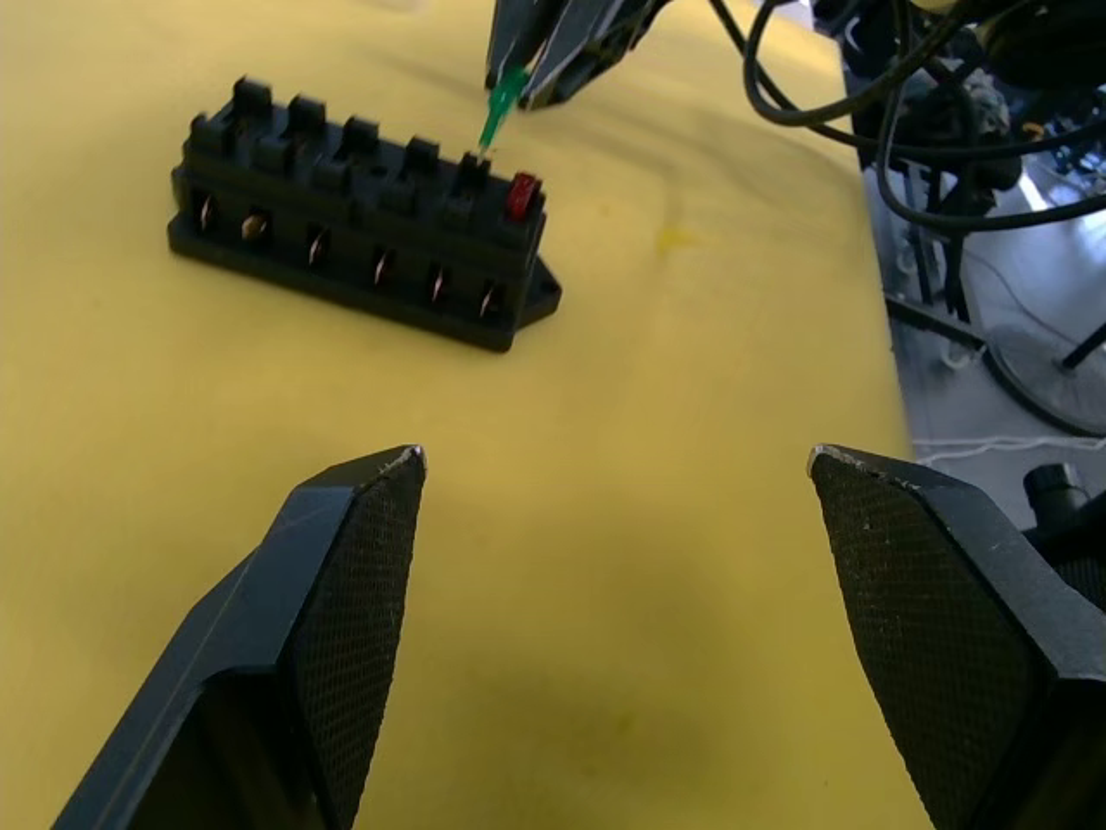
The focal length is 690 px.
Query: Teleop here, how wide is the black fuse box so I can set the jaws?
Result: around 4.7 cm
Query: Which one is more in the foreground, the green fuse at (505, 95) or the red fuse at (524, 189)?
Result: the green fuse
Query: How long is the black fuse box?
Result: around 10.1 cm
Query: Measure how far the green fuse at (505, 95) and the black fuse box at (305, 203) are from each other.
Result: around 6.0 cm
